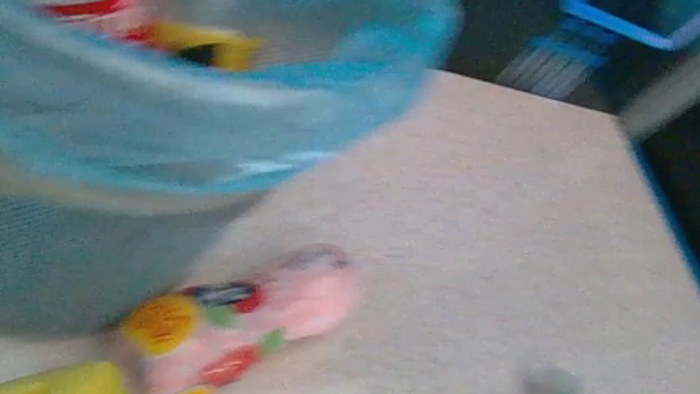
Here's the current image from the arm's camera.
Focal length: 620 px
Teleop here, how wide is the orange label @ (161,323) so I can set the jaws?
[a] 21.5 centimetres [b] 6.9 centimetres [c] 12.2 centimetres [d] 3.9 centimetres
[d]
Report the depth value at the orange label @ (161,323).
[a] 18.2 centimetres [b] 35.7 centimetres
[b]
